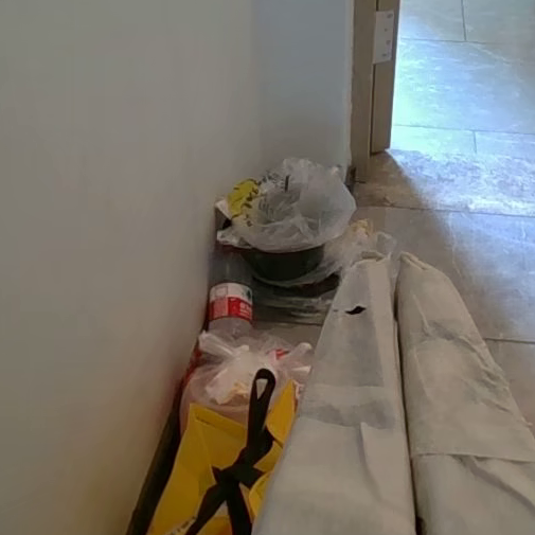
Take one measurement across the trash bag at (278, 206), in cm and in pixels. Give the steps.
True size ≈ 19.4 cm
Opposite edges: (227, 214), (352, 196)
Size in the image = √((352 − 227)² + (214 − 196)²) = 126 px
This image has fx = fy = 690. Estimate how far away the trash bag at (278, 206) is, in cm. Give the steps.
Distance = focal length × true size / size in the image = 690 × 19.4 / 126 = 106.2 cm
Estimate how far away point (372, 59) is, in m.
1.387
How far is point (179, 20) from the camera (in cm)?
82.8
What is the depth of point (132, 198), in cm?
73.6
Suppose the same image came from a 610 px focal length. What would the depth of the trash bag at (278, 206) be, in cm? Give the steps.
Distance = focal length × true size / size in the image = 610 × 19.4 / 126 = 93.9 cm
